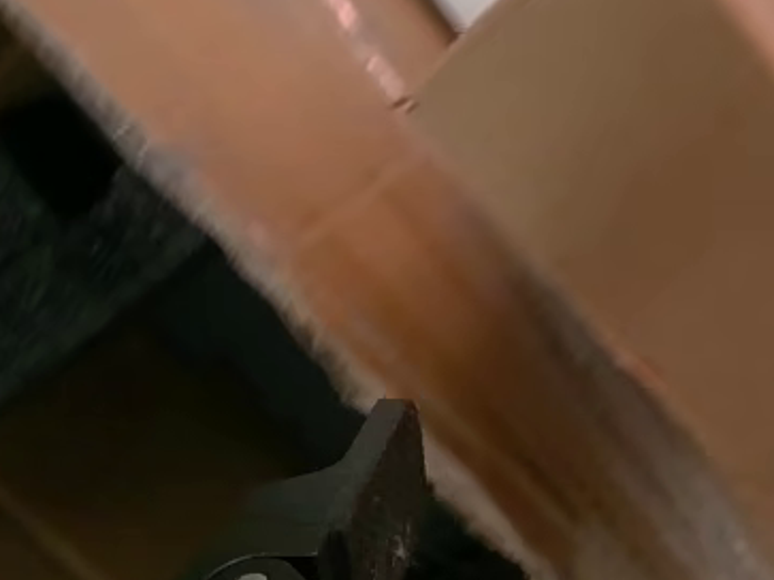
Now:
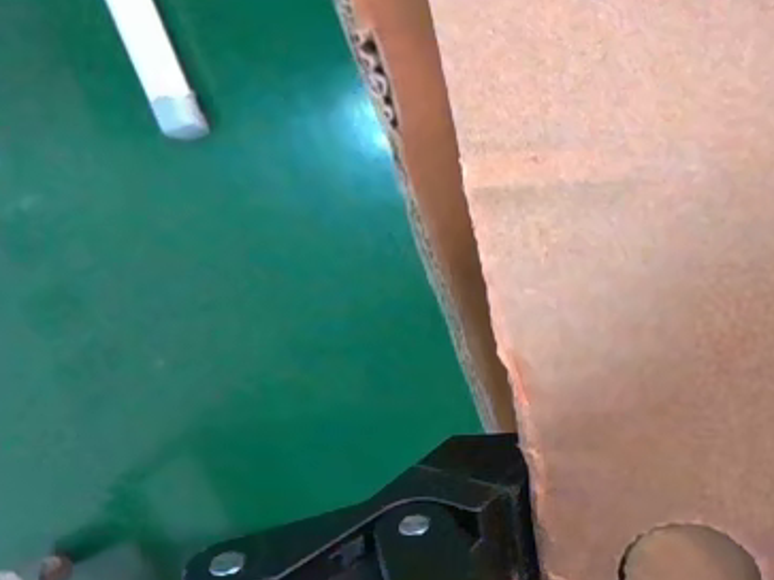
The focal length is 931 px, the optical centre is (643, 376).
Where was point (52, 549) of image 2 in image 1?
out of view
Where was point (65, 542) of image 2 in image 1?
out of view
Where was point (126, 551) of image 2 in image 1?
out of view
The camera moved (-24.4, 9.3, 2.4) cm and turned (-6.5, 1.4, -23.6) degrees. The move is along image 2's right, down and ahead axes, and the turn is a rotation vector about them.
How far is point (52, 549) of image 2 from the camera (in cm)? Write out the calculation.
Same point in image 1: out of view, so can't triangulate
Depth by eye ≈ 185.5 cm
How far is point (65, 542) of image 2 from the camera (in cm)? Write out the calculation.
Same point in image 1: out of view, so can't triangulate
Depth by eye ≈ 183.5 cm
